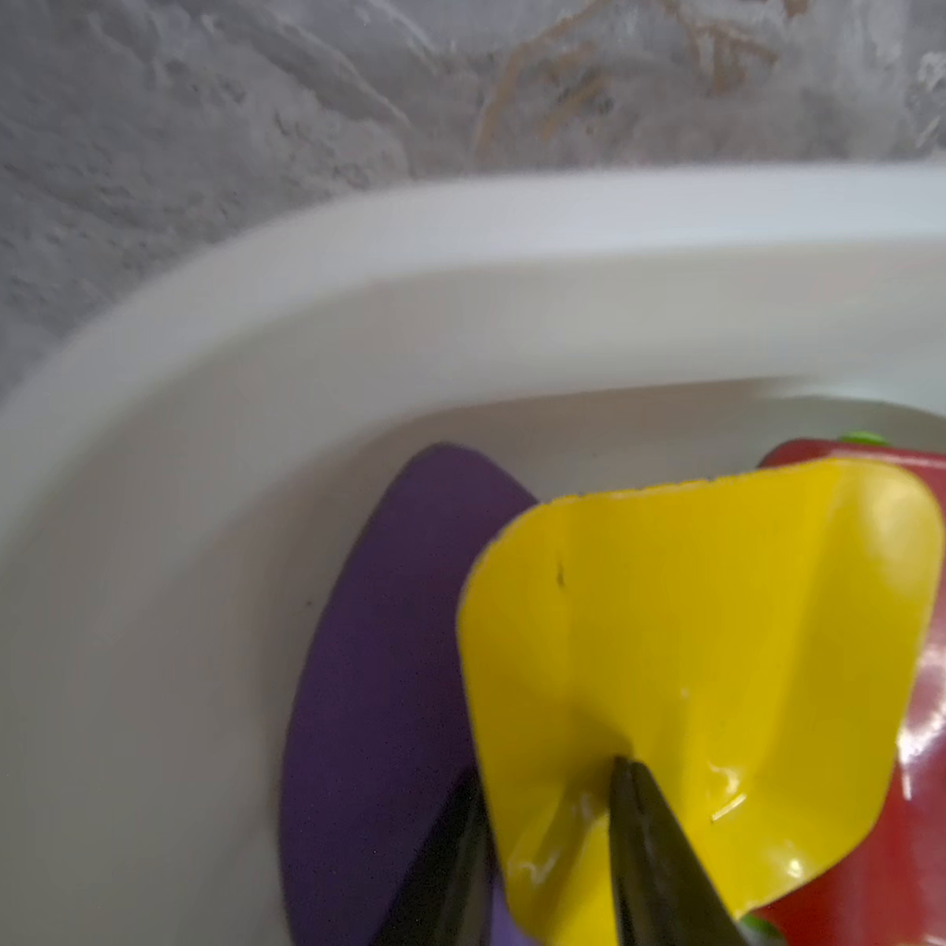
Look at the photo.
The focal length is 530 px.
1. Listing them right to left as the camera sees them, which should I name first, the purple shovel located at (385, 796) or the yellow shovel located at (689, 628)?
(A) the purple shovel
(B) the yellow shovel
B
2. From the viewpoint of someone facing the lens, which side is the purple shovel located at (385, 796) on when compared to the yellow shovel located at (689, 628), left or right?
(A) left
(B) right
B
